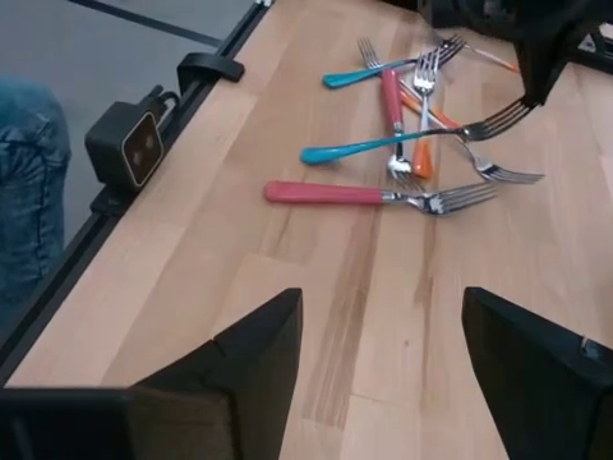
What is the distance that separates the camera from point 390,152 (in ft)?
1.276

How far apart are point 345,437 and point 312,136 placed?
257 mm

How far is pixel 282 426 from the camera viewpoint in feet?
0.287

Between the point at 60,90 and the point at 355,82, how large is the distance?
1.605 m

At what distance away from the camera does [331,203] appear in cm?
34.1

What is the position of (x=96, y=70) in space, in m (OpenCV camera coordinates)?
(-0.850, -0.647, 1.755)

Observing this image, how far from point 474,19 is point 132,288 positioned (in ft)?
0.949

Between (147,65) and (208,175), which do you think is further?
(147,65)

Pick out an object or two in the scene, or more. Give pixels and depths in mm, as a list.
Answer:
- forks (422,160): 383 mm

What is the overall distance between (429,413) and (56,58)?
80.26 inches

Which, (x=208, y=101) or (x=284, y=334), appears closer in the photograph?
(x=284, y=334)

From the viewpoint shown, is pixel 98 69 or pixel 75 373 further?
pixel 98 69

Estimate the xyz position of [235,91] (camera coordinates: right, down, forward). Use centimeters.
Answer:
(-6.8, -13.5, 41.0)

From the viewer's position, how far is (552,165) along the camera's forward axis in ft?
1.360

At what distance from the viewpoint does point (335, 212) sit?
13.26 inches

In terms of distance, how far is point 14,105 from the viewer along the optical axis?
63.4cm

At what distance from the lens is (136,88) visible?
171.6 centimetres

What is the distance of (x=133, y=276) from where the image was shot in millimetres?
282
